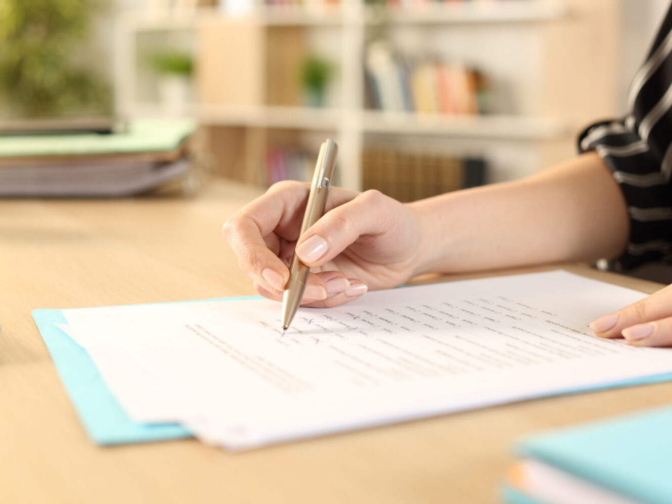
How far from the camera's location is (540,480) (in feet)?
0.86

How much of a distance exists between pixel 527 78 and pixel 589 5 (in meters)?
0.53

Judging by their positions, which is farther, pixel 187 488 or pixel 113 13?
pixel 113 13

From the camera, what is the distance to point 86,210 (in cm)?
117

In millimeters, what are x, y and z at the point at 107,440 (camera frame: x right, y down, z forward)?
(-112, 92, 358)

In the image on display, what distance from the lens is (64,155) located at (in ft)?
4.02

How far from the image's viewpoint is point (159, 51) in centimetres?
429

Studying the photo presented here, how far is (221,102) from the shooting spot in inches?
151

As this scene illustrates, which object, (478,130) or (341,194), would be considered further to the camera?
(478,130)

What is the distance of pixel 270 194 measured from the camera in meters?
0.68

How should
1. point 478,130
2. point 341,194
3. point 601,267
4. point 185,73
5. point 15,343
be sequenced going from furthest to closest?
point 185,73, point 478,130, point 601,267, point 341,194, point 15,343

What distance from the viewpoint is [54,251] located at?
34.2 inches

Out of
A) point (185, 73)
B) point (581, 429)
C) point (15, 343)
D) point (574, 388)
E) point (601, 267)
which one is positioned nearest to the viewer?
point (581, 429)

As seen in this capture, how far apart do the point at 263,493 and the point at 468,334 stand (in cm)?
25

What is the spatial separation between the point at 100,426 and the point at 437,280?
1.43 feet

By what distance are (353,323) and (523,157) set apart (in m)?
2.67

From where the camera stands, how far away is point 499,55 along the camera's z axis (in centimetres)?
307

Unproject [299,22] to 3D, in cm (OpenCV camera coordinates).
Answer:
(-17, -107, 343)

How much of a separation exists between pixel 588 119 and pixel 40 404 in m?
2.50

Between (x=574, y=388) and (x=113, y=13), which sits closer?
(x=574, y=388)

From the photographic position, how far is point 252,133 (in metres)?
3.78

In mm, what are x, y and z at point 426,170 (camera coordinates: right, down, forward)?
(373, -338, 3028)

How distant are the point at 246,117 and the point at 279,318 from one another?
3.27 meters
